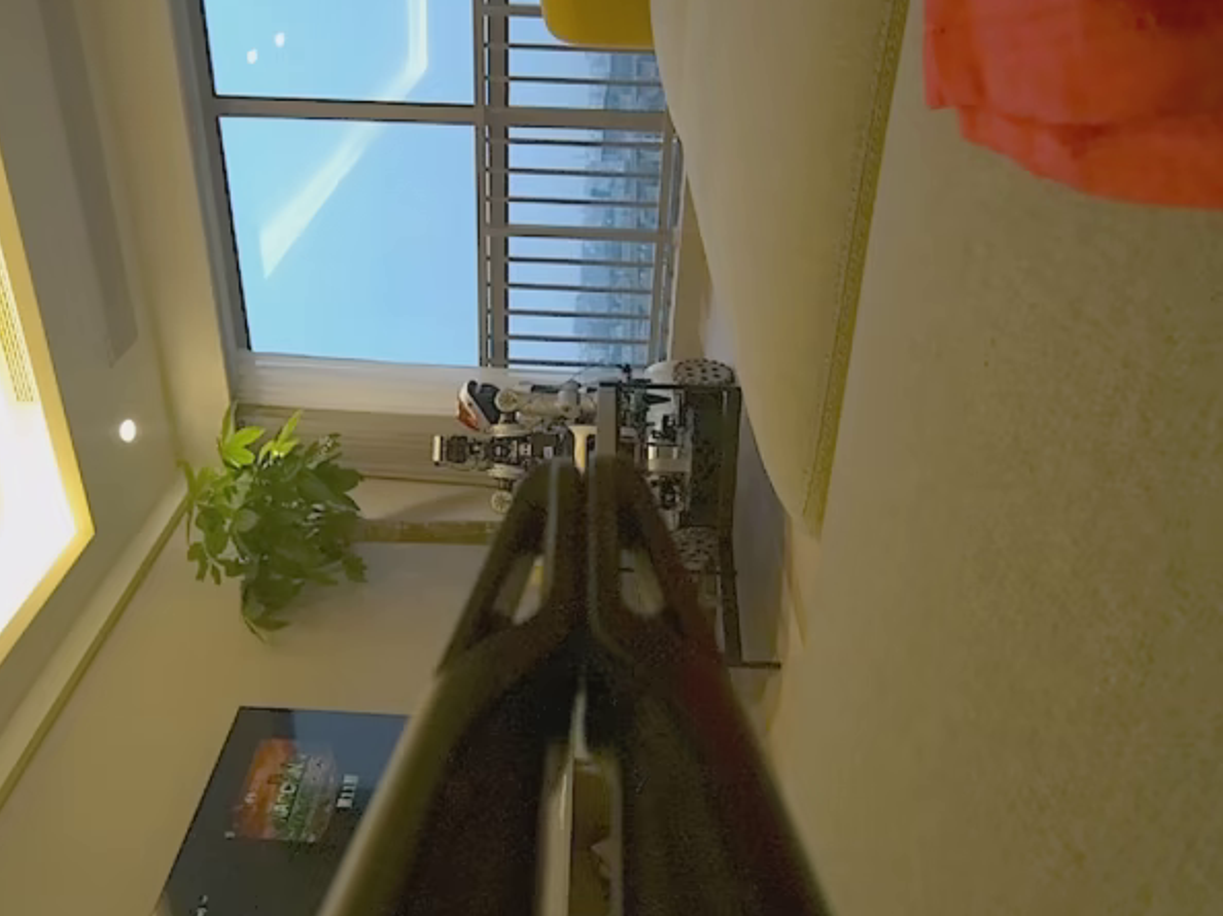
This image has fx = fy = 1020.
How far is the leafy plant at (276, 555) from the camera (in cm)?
384.4
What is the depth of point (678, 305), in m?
4.313
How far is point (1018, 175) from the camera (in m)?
0.256
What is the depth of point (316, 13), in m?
3.873
